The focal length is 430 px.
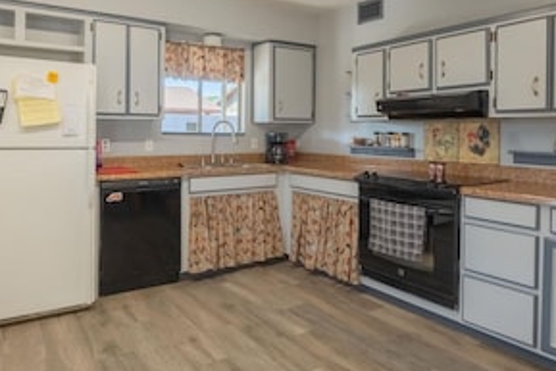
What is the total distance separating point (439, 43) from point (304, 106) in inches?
69.6

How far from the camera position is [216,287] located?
362cm

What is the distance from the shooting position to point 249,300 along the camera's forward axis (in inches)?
131

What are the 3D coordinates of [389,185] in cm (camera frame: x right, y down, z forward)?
(82, -2, 318)

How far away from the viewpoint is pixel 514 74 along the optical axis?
280cm

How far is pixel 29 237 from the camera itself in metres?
2.91

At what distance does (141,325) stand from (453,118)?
2742 mm

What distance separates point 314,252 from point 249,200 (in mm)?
750

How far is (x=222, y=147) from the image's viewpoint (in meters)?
4.55

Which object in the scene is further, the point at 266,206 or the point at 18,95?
the point at 266,206

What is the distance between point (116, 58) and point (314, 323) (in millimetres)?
2635

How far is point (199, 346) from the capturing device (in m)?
2.65

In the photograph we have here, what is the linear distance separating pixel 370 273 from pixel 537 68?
1863 millimetres

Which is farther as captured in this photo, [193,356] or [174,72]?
[174,72]

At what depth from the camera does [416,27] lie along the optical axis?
371cm

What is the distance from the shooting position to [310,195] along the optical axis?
393cm

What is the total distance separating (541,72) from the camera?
2667 mm

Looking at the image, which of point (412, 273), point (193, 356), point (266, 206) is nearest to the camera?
point (193, 356)

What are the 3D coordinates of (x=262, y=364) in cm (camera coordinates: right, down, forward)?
(-9, 96, 247)

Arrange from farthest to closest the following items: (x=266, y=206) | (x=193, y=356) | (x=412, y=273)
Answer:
(x=266, y=206) > (x=412, y=273) > (x=193, y=356)

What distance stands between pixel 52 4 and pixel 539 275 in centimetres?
388

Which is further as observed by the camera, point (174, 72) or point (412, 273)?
point (174, 72)

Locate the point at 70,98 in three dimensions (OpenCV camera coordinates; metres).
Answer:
(-1.45, -0.62, 2.93)
